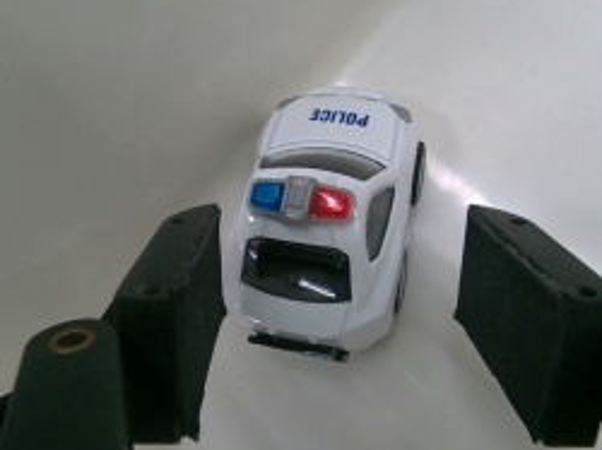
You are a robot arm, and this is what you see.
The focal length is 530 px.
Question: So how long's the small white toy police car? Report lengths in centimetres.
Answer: It's 6.6 cm long.

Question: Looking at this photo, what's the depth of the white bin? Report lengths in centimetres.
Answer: 9.2 cm, roughly.

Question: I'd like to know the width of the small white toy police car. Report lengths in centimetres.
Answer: Just about 3.9 cm.

